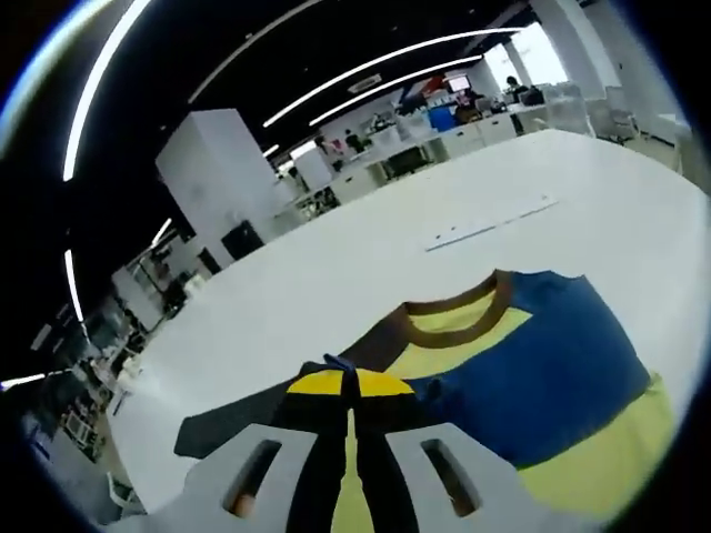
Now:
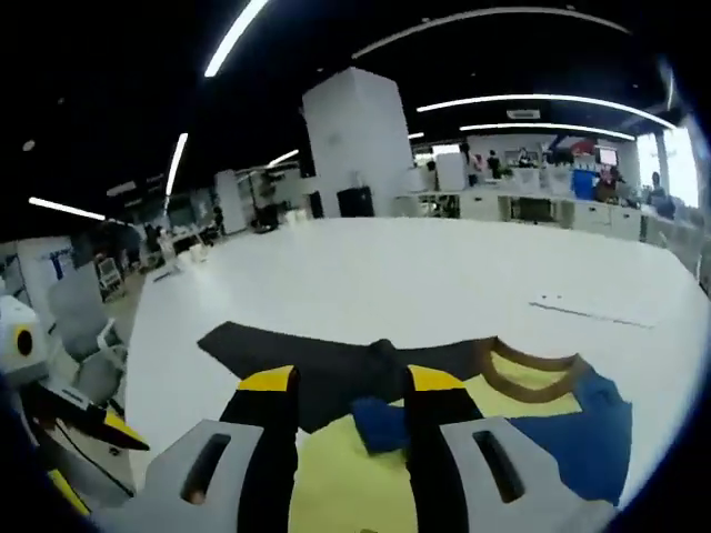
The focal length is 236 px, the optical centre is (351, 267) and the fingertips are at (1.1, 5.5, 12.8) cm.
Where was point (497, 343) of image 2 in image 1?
[410, 307]
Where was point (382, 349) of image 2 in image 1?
[313, 370]
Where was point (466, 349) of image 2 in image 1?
[384, 328]
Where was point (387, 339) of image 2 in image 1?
[312, 360]
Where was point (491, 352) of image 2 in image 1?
[409, 317]
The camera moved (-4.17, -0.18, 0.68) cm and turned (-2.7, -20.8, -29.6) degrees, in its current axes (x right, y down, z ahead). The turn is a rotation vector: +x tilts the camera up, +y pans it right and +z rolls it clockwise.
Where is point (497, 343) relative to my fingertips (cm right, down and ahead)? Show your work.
Match in image 1: (410, 307)
Lens distortion: too large to triangulate
Depth by eye ≈ 23.3 cm
Right of the camera ≈ 17.5 cm
Down from the camera ≈ 9.2 cm
Offset = (right, down, depth) − fingertips = (17.5, 9.2, 23.3) − (1.1, 5.5, 12.8) = (16.4, 3.7, 10.5) cm
Would closing now pinch that exact spot? no
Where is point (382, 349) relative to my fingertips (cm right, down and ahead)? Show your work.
Match in image 1: (313, 370)
Lens distortion: too large to triangulate
Depth by eye ≈ 27.0 cm
Right of the camera ≈ 3.8 cm
Down from the camera ≈ 9.9 cm
Offset = (right, down, depth) − fingertips = (3.8, 9.9, 27.0) − (1.1, 5.5, 12.8) = (2.7, 4.4, 14.2) cm
Would closing now pinch that exact spot? no
